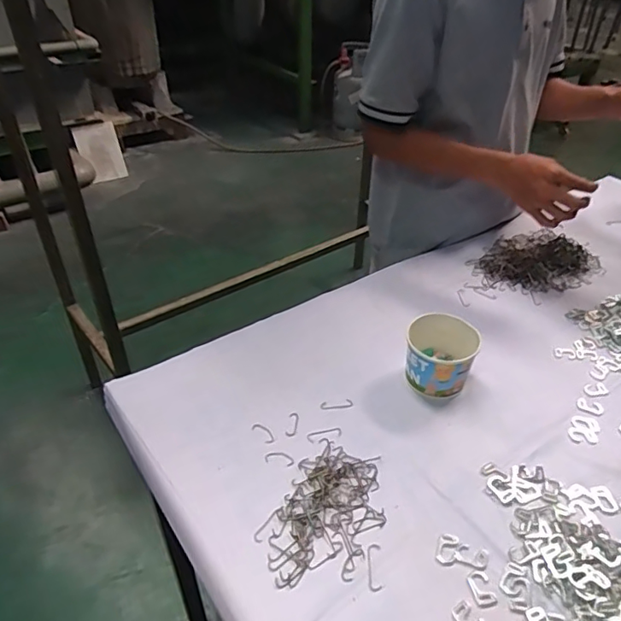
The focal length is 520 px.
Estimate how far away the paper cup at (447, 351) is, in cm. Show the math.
Edges: (442, 313), (442, 399)
Physical span ~ 11.2 cm
Span in pixels = 399 - 313 = 86 px
Depth = focal length * physical span / span in pixels = 520 * 11.2 / 86 = 67.7 cm
